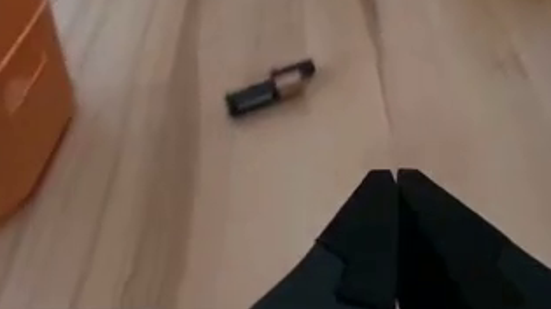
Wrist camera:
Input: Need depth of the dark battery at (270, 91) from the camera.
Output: About 348 mm
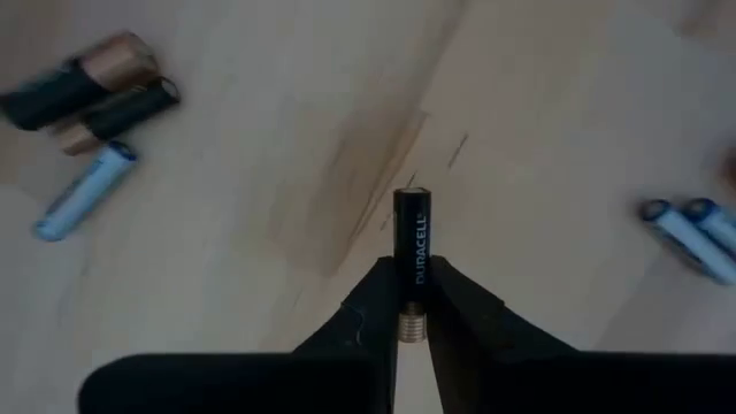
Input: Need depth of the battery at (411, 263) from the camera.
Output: About 96 mm
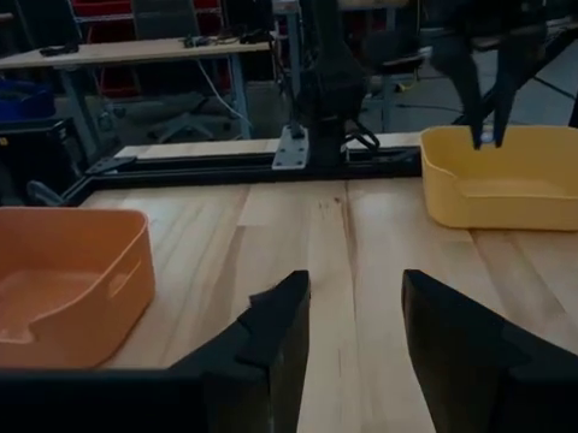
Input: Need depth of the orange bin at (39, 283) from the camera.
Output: About 431 mm
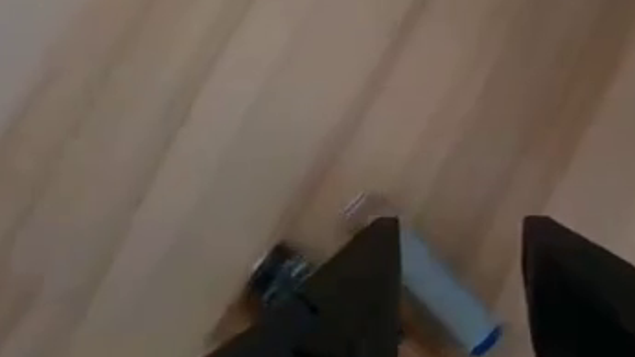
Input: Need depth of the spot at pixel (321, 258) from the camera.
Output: About 139 mm
